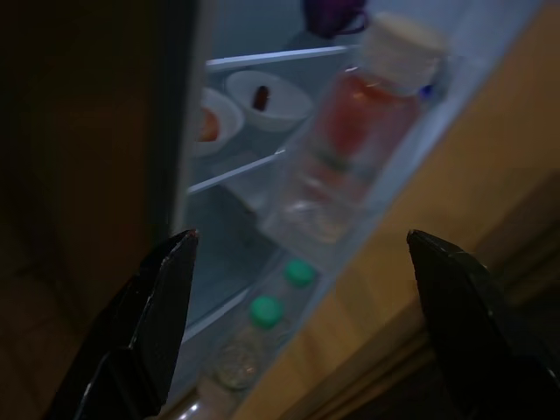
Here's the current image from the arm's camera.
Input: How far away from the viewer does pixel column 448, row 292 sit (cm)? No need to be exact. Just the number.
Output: 9
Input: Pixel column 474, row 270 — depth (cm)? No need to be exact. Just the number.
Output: 8
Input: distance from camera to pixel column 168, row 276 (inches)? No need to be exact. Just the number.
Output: 3
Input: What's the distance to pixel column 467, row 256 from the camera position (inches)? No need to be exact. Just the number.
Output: 3
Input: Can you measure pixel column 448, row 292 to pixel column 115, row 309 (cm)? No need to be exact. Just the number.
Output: 8
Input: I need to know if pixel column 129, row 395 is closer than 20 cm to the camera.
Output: yes
